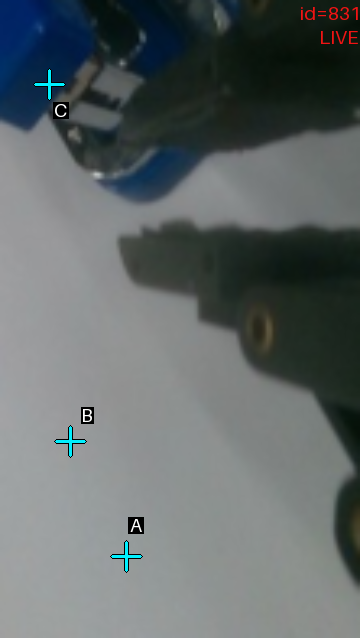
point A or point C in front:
point C
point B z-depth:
17.7 cm
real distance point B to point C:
11.0 cm
